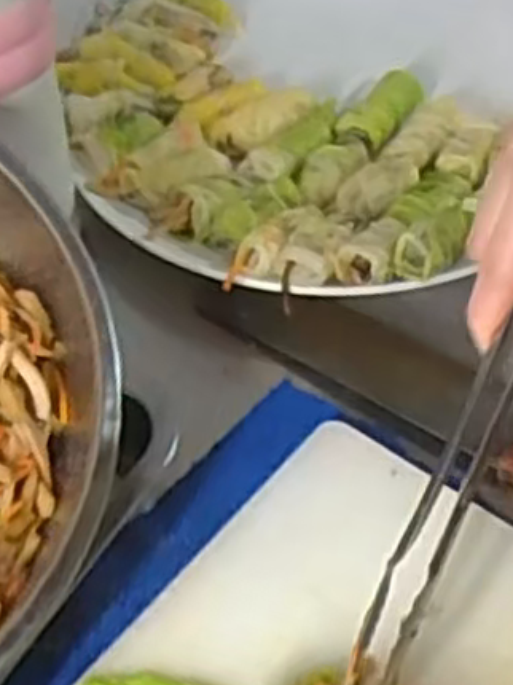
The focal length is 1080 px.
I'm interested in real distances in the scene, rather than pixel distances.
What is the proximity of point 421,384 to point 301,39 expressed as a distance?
0.30 m

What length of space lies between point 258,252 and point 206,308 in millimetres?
47

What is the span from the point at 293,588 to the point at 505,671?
9.4 cm

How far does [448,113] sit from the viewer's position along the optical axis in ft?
2.13

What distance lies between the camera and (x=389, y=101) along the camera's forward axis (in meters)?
0.66

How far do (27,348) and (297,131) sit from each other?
242 mm

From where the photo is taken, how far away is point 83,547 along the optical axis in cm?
44.4

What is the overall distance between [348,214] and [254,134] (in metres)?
0.09

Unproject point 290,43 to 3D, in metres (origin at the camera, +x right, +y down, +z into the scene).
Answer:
(0.024, -0.209, 0.739)

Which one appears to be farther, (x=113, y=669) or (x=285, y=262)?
(x=285, y=262)

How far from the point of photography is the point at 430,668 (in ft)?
1.48

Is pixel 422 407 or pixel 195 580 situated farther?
pixel 422 407

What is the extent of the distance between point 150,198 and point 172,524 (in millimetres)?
193

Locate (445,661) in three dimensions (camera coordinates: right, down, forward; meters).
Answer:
(0.078, 0.130, 0.452)

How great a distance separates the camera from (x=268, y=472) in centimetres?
52.7

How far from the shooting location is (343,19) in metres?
0.74

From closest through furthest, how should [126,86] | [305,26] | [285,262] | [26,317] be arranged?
[26,317], [285,262], [126,86], [305,26]

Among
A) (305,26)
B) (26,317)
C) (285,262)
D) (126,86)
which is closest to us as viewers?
(26,317)

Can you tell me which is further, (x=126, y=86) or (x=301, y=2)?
(x=301, y=2)

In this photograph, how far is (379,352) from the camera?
57.0 cm

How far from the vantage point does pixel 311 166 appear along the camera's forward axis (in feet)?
2.06

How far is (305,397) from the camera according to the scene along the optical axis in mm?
554

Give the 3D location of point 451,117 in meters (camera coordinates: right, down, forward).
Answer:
(0.120, -0.139, 0.649)
